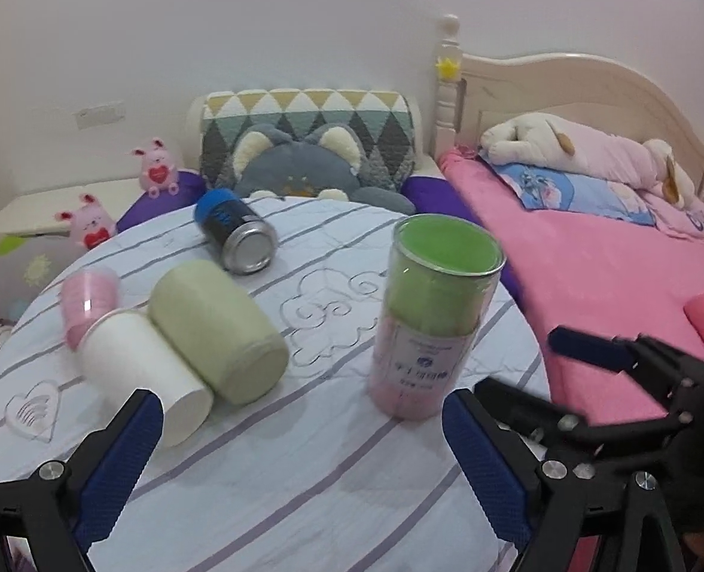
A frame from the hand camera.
How long would a straight line from point <524, 471> to point <6, 197> be? In meters, please. Straight-line distance, point <524, 471> to point <6, 197>: 2.141 m.
distance from the table located at <308, 494> to point <518, 492>? In meters, please. From the table located at <308, 494> to point <518, 492> it is 0.172 m.
Let me know the depth of the green cup located at <219, 332>. In meters, please. In camera coordinates, the green cup located at <219, 332> has a depth of 0.235 m.
